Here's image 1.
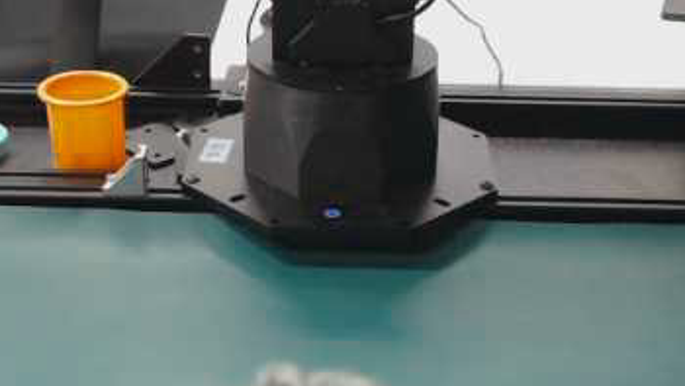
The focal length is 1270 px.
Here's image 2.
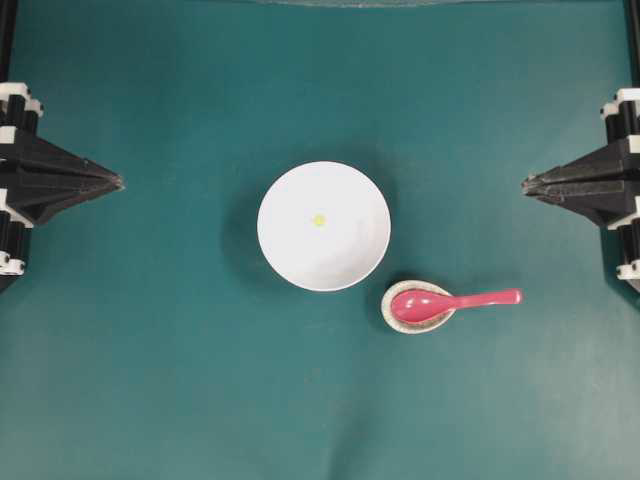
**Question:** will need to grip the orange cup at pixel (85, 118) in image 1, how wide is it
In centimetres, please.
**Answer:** 5.4 cm

